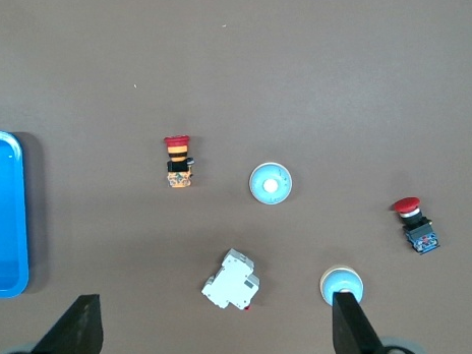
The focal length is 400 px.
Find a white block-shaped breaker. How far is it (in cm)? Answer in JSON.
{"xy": [234, 285], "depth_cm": 58.7}
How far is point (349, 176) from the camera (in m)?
0.60
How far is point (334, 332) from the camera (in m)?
0.14
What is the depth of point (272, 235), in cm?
61.5
